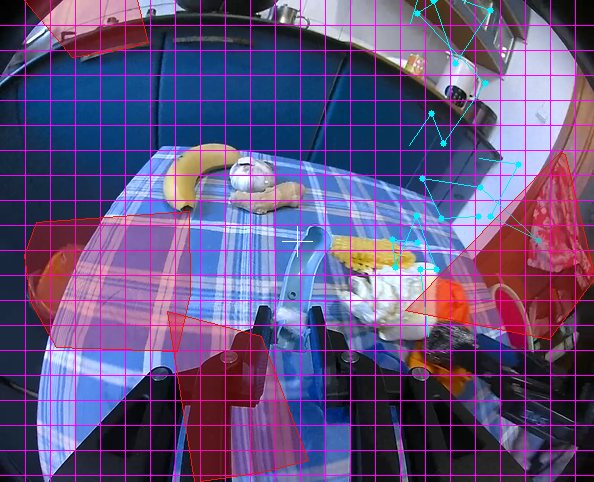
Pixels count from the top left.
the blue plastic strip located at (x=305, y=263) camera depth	15.2 cm
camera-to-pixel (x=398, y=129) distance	57.0 cm
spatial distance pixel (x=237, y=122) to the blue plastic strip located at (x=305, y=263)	42.0 cm
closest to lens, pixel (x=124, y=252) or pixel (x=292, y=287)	Pixel (x=292, y=287)
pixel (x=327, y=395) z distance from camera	6.3 cm
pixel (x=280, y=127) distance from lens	47.4 cm
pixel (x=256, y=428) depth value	11.3 cm
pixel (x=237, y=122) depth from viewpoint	42.7 cm
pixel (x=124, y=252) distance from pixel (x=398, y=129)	72.9 cm
